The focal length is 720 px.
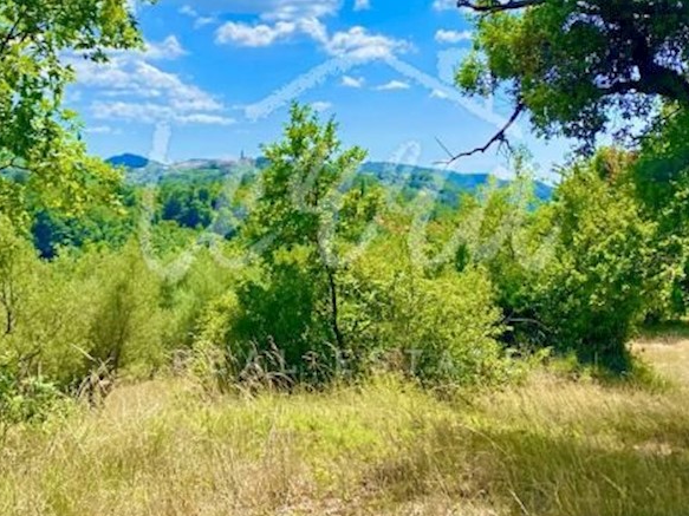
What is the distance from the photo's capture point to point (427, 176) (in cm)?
1870

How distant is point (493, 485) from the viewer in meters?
4.91

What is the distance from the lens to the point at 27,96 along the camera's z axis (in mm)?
8432

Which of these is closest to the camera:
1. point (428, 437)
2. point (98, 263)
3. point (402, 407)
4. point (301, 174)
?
point (428, 437)

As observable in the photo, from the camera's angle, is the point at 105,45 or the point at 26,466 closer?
the point at 26,466

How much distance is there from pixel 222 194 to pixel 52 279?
5442 millimetres

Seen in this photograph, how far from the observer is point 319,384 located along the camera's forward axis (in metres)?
9.89

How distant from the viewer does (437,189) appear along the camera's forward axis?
2119 cm

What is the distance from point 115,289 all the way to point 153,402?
1645 cm

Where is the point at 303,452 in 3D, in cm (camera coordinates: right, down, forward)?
(-33, 154, 586)

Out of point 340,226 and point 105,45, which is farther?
point 340,226

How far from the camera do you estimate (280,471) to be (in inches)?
205

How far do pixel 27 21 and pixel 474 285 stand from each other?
13.0 metres

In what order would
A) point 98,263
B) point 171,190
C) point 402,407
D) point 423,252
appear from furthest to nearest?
point 171,190
point 98,263
point 423,252
point 402,407

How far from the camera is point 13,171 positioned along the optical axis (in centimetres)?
921

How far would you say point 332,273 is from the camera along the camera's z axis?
16.6 m

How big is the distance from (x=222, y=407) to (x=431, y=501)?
10.9 ft

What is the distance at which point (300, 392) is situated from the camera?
8.84 meters

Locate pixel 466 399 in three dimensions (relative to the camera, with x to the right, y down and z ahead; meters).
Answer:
(1.49, 1.72, 8.97)

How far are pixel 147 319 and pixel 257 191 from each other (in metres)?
9.45

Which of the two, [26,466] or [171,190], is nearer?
[26,466]

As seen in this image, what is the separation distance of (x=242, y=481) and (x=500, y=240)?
76.5 ft

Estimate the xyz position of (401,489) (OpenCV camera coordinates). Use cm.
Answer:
(39, 159, 510)
